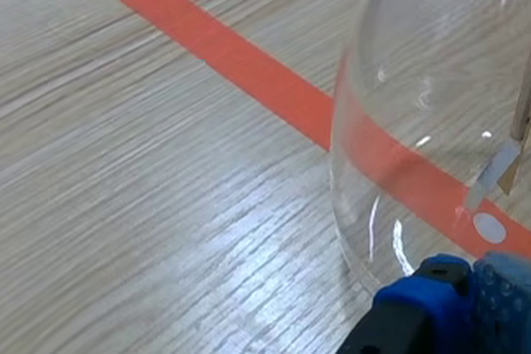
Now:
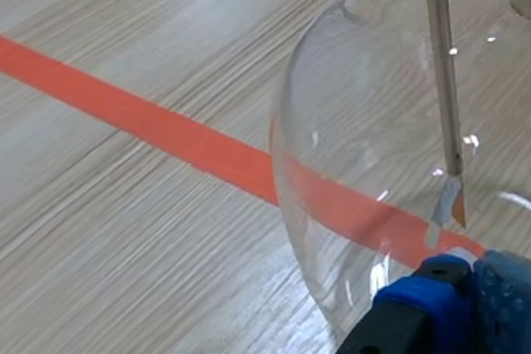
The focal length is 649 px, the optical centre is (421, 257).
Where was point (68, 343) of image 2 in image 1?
[55, 230]
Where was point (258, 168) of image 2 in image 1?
[285, 87]
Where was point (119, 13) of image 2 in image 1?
out of view
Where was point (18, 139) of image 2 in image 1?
out of view
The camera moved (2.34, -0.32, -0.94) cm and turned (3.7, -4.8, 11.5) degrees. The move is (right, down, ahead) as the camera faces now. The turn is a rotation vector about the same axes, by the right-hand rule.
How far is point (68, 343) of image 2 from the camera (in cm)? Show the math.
Same point in image 1: (55, 230)
Lens distortion: small
Without the rotation = (55, 230) rotated by (-3.7, 4.8, -11.5) degrees = (128, 337)
Disparity in x = 128 - 68 = 60 px
Pixels from centre = 128 - 421 = -293 px
Depth = (focal length × move right - pixels from centre × move ahead) / disparity = (649 × 2.34 - (-293) × (-0.94)) / 60 = (1518.66 - 275.42) / 60 = 1243.24 / 60 = 20.7 cm
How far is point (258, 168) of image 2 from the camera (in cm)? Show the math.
Same point in image 1: (285, 87)
Lens distortion: small
Without the rotation = (285, 87) rotated by (-3.7, 4.8, -11.5) degrees = (316, 157)
Disparity in x = 316 - 258 = 58 px
Pixels from centre = 316 - 421 = -105 px
Depth = (focal length × move right - pixels from centre × move ahead) / disparity = (649 × 2.34 - (-105) × (-0.94)) / 58 = (1518.66 - 98.7) / 58 = 1419.96 / 58 = 24.5 cm
